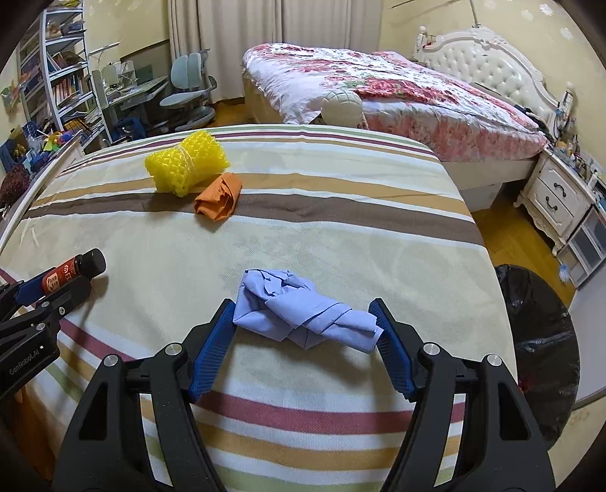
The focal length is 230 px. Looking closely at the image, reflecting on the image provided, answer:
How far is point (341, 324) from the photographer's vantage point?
0.094 metres

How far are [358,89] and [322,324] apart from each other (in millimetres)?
603

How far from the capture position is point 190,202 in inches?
7.34

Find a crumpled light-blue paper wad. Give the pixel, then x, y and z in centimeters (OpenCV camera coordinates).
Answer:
(303, 310), at (0.0, 2.9, 9.9)

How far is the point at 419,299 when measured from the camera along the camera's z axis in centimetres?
13.1

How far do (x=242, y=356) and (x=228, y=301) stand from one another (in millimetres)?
30

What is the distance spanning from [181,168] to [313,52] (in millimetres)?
1921

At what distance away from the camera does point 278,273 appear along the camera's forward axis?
0.118 meters

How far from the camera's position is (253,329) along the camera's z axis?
10.6cm

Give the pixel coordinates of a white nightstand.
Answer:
(557, 197)

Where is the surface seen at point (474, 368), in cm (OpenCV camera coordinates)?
(6.6, 4.8, 6.3)

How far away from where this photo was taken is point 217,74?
195.4cm

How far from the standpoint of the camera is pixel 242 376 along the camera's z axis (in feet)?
0.331

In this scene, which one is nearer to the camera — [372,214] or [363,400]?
[363,400]

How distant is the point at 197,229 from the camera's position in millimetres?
165

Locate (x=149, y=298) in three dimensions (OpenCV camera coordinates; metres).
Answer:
(-0.102, 0.035, 0.126)

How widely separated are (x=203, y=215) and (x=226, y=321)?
0.107 m

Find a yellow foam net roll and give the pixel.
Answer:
(186, 165)

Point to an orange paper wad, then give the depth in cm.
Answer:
(219, 197), 16.3 cm

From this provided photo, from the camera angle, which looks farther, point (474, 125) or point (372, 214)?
point (474, 125)

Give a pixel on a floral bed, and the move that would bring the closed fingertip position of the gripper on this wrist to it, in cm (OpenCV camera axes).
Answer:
(379,91), offset (19.3, -43.2, 35.7)

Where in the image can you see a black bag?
(538, 341)

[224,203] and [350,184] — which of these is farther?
[350,184]
